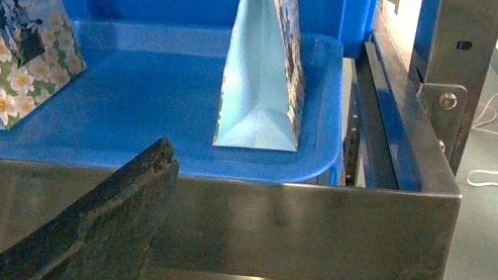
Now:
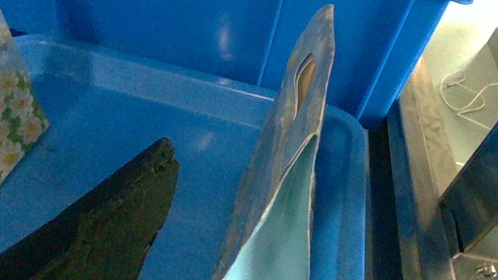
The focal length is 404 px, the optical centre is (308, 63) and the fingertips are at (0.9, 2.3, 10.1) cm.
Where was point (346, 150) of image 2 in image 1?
[326, 53]
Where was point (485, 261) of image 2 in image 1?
[444, 87]
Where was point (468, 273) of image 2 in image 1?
[432, 102]
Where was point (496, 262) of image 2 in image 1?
[453, 86]
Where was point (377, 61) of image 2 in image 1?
out of view
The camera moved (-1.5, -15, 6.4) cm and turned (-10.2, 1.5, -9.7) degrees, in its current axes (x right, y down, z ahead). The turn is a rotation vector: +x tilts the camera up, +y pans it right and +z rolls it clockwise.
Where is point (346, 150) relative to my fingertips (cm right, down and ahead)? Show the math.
In image 1: (326, 53)
Lens distortion: small
Without the rotation = (326, 53) rotated by (10.2, -1.5, 9.7) degrees = (323, -17)
Parallax in y = -17 - 150 = -167 px
Pixels from centre = -17 - 63 = -80 px
Depth = (focal length * move down - pixels from centre * move ahead) / parallax = (404 * (-15) - (-80) * 6.4) / (-167) = (-6060 - (-512)) / (-167) = -5548 / (-167) = 33.2 cm
Right of the camera = (x - centre x) * depth / focal length = (346 - 308) * 33.2 / 404 = 3.1 cm
Down from the camera = (y - centre y) * depth / focal length = (150 - 63) * 33.2 / 404 = 7.1 cm
From the fingertips = (right, down, depth) - fingertips = (3.1, 7.1, 33.2) - (0.9, 2.3, 10.1) = (2.2, 4.8, 23.1) cm
Between the fingers? no
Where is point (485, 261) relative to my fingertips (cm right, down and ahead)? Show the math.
In image 1: (444, 87)
Lens distortion: small
Without the rotation = (444, 87) rotated by (10.2, -1.5, 9.7) degrees = (433, 37)
Parallax in y = 37 - 261 = -224 px
Pixels from centre = 37 - 63 = -26 px
Depth = (focal length * move down - pixels from centre * move ahead) / parallax = (404 * (-15) - (-26) * 6.4) / (-224) = (-6060 - (-166.4)) / (-224) = -5893.6 / (-224) = 26.3 cm
Right of the camera = (x - centre x) * depth / focal length = (485 - 308) * 26.3 / 404 = 11.5 cm
Down from the camera = (y - centre y) * depth / focal length = (261 - 63) * 26.3 / 404 = 12.9 cm
From the fingertips = (right, down, depth) - fingertips = (11.5, 12.9, 26.3) - (0.9, 2.3, 10.1) = (10.6, 10.6, 16.2) cm
Between the fingers? no
